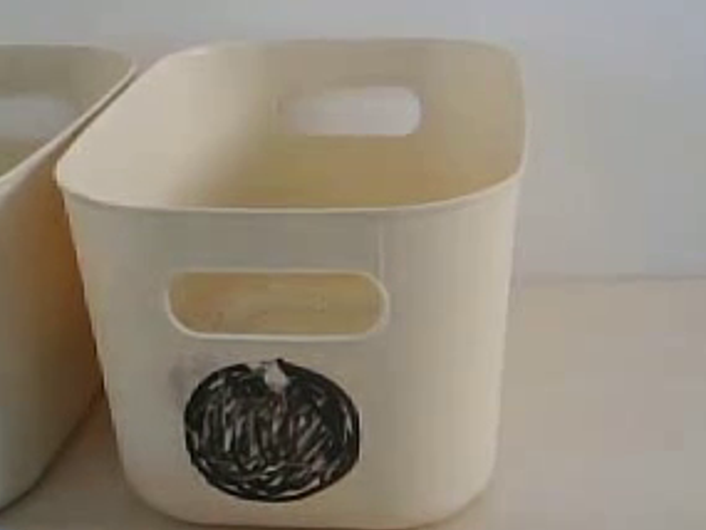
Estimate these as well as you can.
Pixel (60, 523) is at a depth of 50.1 centimetres.
Pixel (236, 511) is at a depth of 48.2 centimetres.
Pixel (291, 362) is at a depth of 44.5 centimetres.
